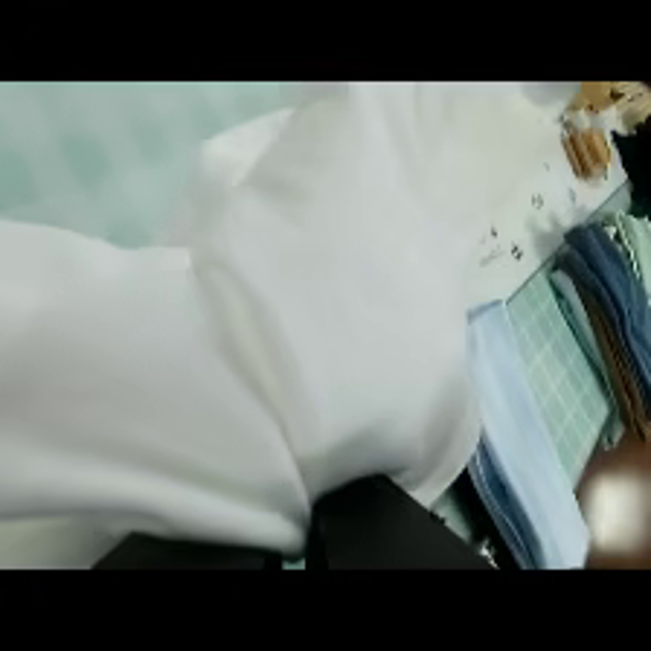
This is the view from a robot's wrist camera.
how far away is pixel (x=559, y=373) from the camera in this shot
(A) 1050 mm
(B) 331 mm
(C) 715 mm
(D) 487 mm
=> (A)
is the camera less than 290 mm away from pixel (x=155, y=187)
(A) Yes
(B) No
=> (B)
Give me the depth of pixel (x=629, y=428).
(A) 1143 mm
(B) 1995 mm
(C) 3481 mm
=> (A)
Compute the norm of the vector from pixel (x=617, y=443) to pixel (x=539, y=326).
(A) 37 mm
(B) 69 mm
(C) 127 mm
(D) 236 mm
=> (D)
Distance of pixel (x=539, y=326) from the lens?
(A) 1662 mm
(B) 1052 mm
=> (B)
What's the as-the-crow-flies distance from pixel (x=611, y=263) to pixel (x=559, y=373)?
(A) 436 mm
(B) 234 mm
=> (B)
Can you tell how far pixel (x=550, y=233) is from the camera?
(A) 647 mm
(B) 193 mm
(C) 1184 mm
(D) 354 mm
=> (C)
